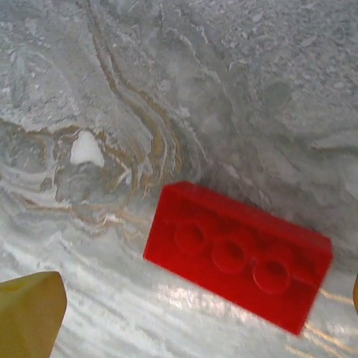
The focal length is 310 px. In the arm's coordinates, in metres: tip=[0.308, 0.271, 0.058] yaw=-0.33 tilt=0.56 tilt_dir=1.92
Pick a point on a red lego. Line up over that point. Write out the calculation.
Red lego: at (237, 255)
Going straight down, the gripper lands at: (228, 266)
Offset right in the image ≈ 0.003 m
Offset up in the image ≈ 0.004 m
Image right, in the arm's axes = (cos(yaw), sin(yaw)) = (cos(-0.33), sin(-0.33)) = (0.946, -0.324)
Image up, in the arm's axes = (-sin(yaw), cos(yaw)) = (0.324, 0.946)
Move = offset right * image right + offset up * image up = 0.003 * (0.946, -0.324) + 0.004 * (0.324, 0.946) = (0.004, 0.003) m
Goal = tip + move = (0.308, 0.271) + (0.004, 0.003) = (0.312, 0.274) m
Distance to move = sqrt(0.004^2 + 0.003^2) = 0.005 m
Lined up before the move (within 0.02 m)? 0.005 < 0.02, so yes
